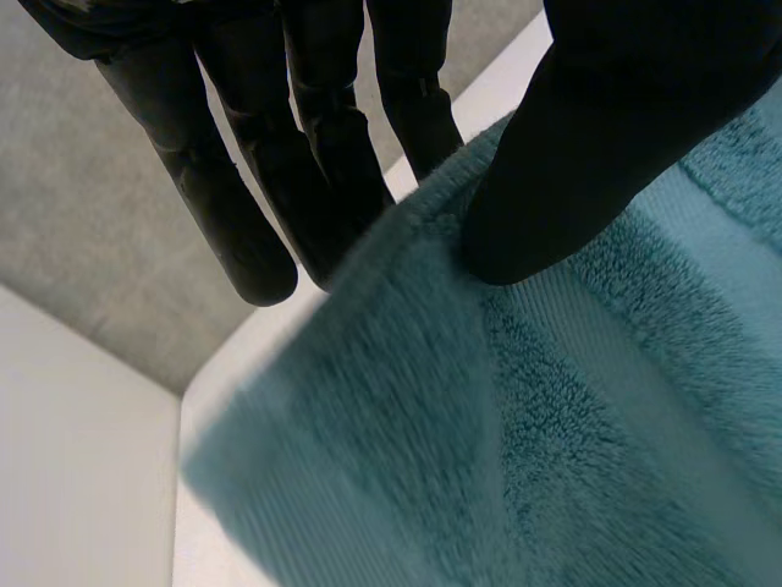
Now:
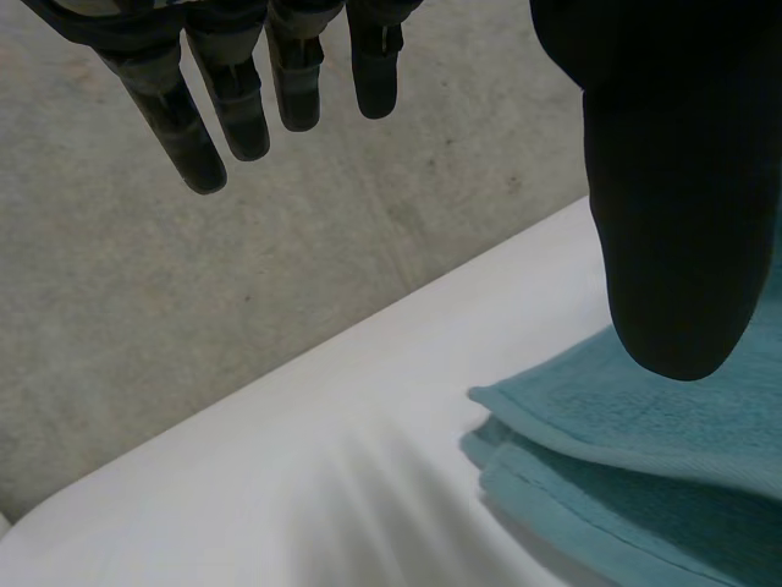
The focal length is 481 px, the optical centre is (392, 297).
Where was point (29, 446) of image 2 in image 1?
[166, 336]
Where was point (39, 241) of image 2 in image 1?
[100, 154]
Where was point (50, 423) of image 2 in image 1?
[174, 313]
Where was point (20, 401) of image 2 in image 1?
[143, 301]
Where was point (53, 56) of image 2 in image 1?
out of view
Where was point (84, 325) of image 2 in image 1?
[169, 221]
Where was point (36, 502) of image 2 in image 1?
[189, 377]
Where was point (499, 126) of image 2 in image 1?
out of view
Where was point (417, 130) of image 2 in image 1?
out of view
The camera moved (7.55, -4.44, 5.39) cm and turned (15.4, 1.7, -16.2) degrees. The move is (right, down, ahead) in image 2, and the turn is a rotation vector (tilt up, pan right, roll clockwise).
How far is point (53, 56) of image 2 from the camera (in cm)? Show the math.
Same point in image 1: out of view, so can't triangulate
Estimated depth: about 51.7 cm
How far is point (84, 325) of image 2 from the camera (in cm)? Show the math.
Same point in image 1: (169, 221)
Lens distortion: small
Without the rotation = (169, 221) rotated by (-15.4, -1.7, 16.2) degrees = (169, 288)
Parallax in x = 169 - 84 = 85 px
Pixels from centre = 169 - 392 = -223 px
Depth = (focal length * move right - pixels from centre * move ahead) / parallax = (481 * 7.55 - (-223) * 5.39) / 85 = (3631.55 - (-1201.97)) / 85 = 4833.52 / 85 = 56.9 cm
